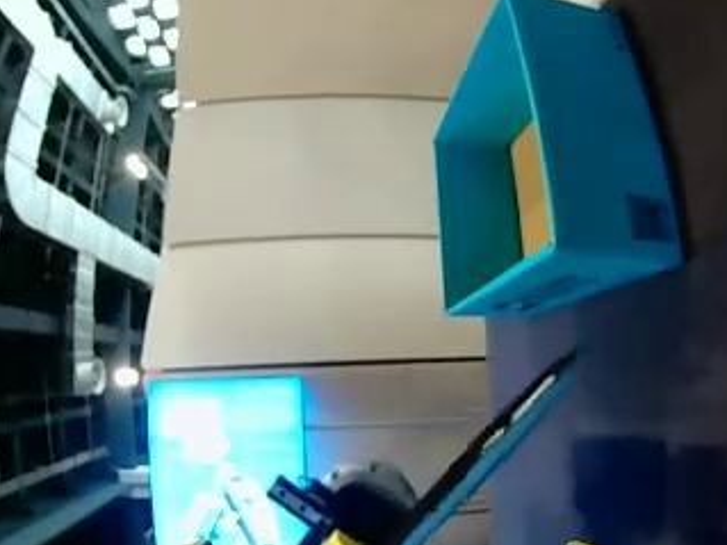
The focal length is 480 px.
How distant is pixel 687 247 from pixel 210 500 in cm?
181.3

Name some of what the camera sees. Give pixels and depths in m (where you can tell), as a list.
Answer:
- insole (427, 498)
- shoebox (554, 160): 0.372 m

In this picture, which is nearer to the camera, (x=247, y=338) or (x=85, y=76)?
(x=247, y=338)

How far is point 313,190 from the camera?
2.354 m

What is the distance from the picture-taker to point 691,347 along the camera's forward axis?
35.3 centimetres

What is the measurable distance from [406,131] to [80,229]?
149.78 inches

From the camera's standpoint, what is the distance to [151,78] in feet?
17.303

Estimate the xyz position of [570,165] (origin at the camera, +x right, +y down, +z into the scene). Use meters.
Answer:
(0.170, -0.097, 0.373)

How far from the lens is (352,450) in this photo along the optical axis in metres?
1.848

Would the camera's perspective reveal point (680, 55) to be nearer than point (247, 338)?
Yes

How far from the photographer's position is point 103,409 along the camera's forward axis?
5.312 m

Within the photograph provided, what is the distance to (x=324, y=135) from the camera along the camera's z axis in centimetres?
242.5

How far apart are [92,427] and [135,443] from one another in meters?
0.651

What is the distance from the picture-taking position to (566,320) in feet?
1.976

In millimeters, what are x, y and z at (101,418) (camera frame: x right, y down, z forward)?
(-3387, 1685, 5279)

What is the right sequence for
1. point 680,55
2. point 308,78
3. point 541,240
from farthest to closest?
point 308,78
point 541,240
point 680,55

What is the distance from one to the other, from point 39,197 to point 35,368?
1.899 m

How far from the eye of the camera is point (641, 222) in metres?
0.370
